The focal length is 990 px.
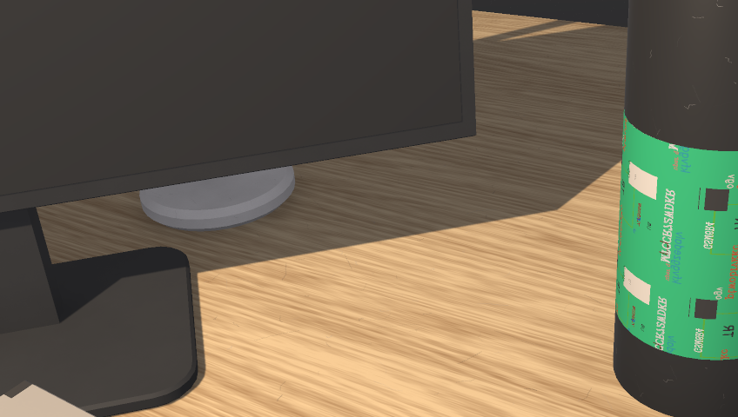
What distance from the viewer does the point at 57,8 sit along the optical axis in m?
0.522

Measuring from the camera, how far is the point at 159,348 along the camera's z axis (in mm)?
588

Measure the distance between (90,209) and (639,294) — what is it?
45.2cm

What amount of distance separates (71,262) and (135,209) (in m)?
0.094

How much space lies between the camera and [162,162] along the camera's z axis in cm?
57.4

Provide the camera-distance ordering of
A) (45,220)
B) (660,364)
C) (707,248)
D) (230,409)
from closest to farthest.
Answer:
(707,248), (660,364), (230,409), (45,220)

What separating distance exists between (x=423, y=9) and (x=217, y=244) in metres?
0.248

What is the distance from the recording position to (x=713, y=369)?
0.493m

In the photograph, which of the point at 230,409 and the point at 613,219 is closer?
the point at 230,409

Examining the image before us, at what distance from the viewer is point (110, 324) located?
2.019 feet

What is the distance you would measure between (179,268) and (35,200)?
126 mm

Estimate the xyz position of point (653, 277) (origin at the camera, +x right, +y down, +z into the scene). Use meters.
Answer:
(0.140, 0.034, 0.485)

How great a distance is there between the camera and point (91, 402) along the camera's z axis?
0.549 m

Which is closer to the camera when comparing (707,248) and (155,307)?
(707,248)

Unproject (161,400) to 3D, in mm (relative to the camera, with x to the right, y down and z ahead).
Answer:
(-116, 108, 554)

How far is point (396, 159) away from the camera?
80.9cm

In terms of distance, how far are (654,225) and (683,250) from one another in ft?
0.059

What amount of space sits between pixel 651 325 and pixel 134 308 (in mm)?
319

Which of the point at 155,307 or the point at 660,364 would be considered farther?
the point at 155,307

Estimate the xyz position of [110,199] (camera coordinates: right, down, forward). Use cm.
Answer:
(-20.7, -0.7, 78.9)

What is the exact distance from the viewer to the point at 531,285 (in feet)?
2.074

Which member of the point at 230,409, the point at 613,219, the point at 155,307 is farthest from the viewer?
the point at 613,219

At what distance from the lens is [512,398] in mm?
538
